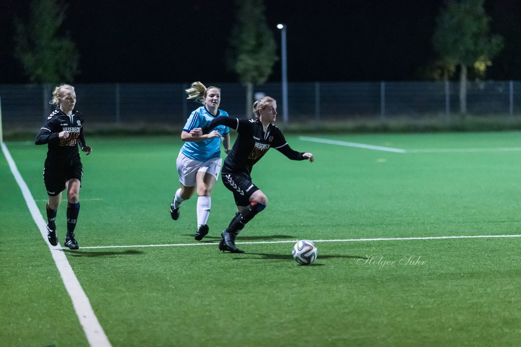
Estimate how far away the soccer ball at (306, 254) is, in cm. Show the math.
Edge pixels: (304, 239), (304, 265)
True size ≈ 24.4 cm
Size in pixels = 265 - 239 = 26 px
Focal length ≈ 1520 px
Depth = focal length · true size / size in pixels = 1520 · 24.4 / 26 = 1426.5 cm
